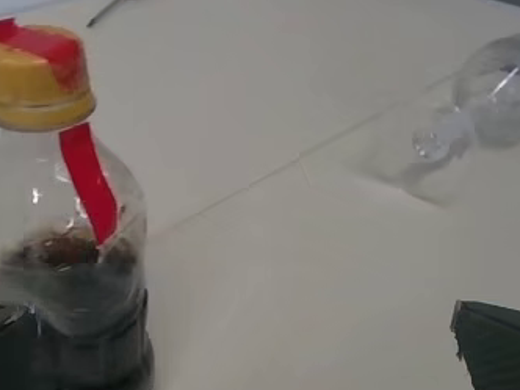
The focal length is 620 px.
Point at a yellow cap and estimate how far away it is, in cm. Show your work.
Position in the image: (36, 83)
Edges: (32, 27), (43, 130)
Apparent size = √((43 − 32)² + (130 − 27)²) = 104 px
Physical size ≈ 2.9 cm
Depth = focal length × physical size ÷ apparent size = 620 × 2.9 ÷ 104 = 17.3 cm
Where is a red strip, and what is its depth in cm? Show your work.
Position in the image: (90, 180)
Edges: (71, 127), (109, 235)
Apparent size = √((109 − 71)² + (235 − 127)²) = 114 px
Physical size ≈ 3.9 cm
Depth = focal length × physical size ÷ apparent size = 620 × 3.9 ÷ 114 = 21.2 cm
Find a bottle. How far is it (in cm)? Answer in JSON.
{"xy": [54, 204], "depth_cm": 20.2}
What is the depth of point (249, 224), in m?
0.398
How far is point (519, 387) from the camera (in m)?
0.083
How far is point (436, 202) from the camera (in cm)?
41.8
